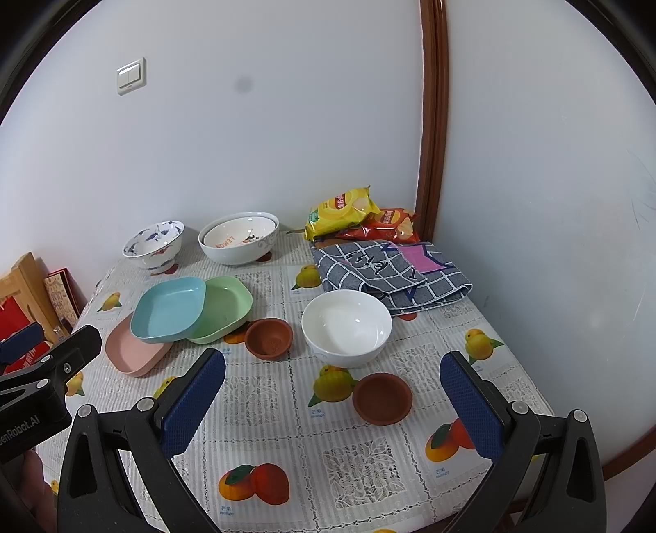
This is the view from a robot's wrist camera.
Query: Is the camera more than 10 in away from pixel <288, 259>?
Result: yes
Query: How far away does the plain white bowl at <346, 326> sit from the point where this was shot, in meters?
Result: 0.385 m
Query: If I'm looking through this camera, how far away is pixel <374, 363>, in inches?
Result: 13.6 in
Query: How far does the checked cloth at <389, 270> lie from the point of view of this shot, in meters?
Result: 0.476 m
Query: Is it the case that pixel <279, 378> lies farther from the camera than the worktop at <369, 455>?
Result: yes
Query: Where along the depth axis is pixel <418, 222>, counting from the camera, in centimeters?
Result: 74.5 cm
